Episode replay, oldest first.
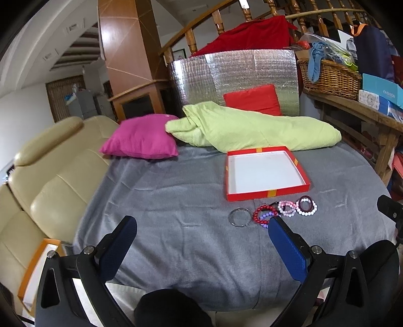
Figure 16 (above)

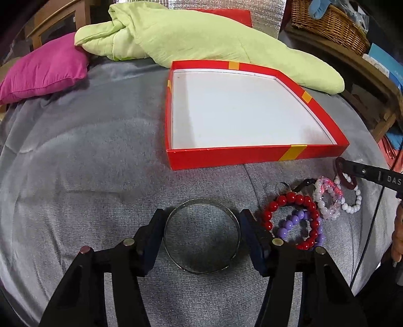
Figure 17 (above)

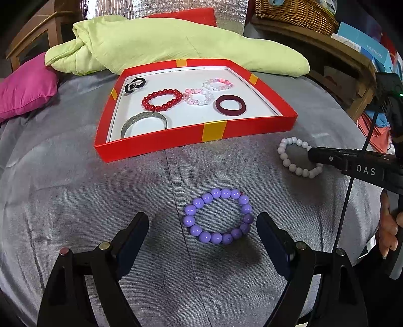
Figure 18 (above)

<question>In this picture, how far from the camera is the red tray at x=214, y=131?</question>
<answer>Around 16.6 cm.</answer>
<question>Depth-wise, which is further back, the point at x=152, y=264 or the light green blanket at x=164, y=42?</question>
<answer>The light green blanket at x=164, y=42.</answer>
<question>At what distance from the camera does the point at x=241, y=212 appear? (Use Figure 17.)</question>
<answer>Around 11.1 cm.</answer>
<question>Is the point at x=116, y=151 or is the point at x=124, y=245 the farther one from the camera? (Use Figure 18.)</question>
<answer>The point at x=116, y=151.</answer>
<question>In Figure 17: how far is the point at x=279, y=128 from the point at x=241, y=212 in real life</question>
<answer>Around 14.6 cm.</answer>
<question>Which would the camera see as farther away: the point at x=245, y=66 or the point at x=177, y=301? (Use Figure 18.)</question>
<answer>The point at x=245, y=66.</answer>
